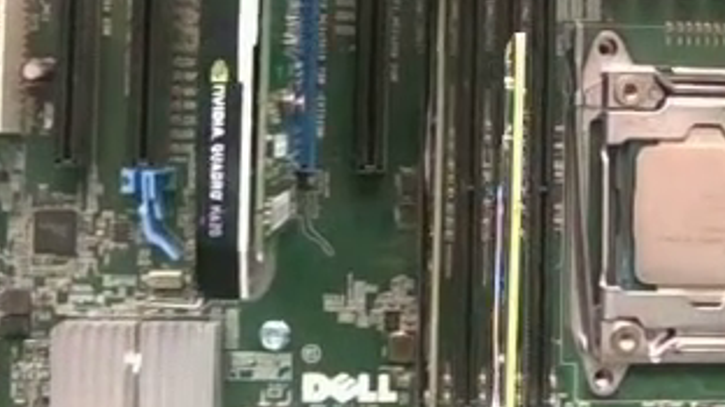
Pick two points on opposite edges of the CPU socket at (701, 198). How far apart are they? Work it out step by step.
Physical size ≈ 8.4 cm
Endpoints: (701, 68), (701, 363)
Size in pixels = 363 - 68 = 295 px
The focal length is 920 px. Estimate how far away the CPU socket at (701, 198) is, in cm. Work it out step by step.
Depth = focal length × physical size / size in pixels = 920 × 8.4 / 295 = 26.2 cm
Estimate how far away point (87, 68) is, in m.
0.25
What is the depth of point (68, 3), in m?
0.25
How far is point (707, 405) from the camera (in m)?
0.26
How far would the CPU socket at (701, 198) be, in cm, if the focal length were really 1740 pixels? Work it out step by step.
Depth = focal length × physical size / size in pixels = 1740 × 8.4 / 295 = 49.5 cm
